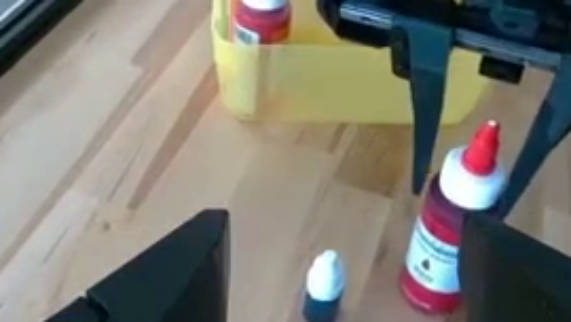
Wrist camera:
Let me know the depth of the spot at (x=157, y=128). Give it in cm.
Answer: The camera is 44.6cm from the spot at (x=157, y=128).
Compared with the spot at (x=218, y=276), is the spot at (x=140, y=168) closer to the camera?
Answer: no
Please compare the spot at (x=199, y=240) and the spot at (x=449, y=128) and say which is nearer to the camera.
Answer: The spot at (x=199, y=240).
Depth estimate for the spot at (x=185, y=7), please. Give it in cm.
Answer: It's about 54.8cm away.
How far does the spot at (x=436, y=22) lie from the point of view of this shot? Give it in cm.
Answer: About 31.3cm.
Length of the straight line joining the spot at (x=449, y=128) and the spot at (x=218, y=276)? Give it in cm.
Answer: About 39.6cm.
